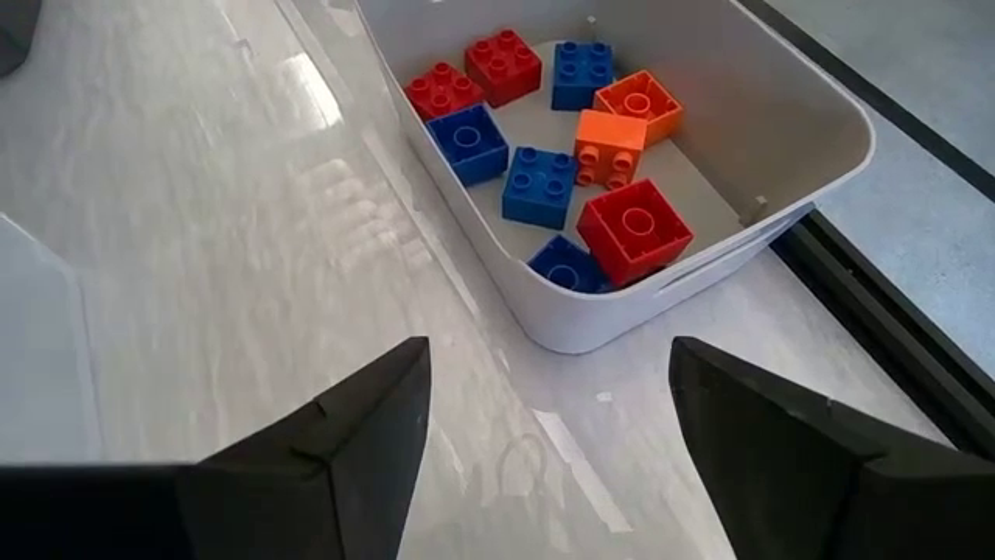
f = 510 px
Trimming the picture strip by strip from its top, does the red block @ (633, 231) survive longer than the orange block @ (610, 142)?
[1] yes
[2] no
1
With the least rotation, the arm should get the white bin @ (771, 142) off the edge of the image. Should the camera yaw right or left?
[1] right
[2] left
2
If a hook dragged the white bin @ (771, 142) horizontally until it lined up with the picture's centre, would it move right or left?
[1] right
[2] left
2
